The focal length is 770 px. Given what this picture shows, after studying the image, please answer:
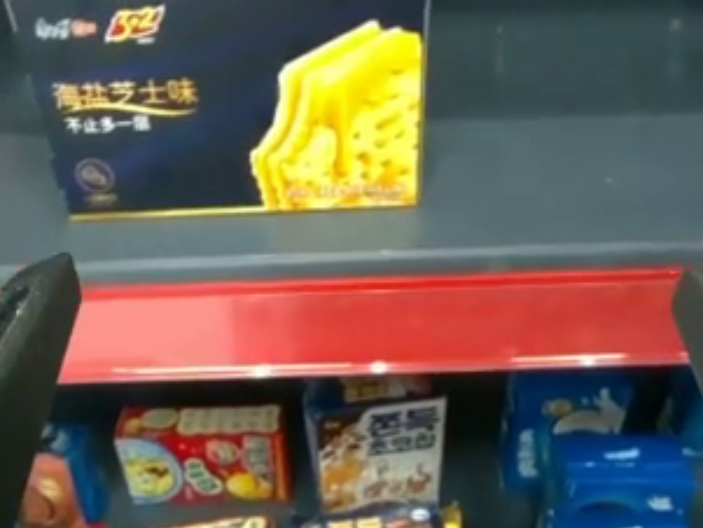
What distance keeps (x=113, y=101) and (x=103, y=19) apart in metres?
0.03

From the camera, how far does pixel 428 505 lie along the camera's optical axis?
1.781ft

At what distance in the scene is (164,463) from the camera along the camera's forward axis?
2.287 feet

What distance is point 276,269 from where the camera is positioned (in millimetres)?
328

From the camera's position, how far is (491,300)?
0.32 metres

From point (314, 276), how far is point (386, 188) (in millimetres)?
58

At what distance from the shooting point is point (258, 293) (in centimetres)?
32.2

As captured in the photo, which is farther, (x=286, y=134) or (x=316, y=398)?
(x=316, y=398)

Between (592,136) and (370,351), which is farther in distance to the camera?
(592,136)

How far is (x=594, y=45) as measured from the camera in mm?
498

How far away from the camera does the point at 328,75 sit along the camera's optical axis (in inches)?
12.72

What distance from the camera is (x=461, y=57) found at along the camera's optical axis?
49.1 centimetres

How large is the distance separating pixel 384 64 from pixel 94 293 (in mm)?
158

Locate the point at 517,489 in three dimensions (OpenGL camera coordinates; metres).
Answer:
(0.157, -0.216, -0.717)

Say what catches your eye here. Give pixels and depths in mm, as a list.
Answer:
- navy box (239,78): 324 mm

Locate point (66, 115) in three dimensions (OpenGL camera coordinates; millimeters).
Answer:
(-126, 65, -334)

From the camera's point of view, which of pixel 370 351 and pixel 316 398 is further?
pixel 316 398

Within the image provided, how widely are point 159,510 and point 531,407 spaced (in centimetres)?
36.6
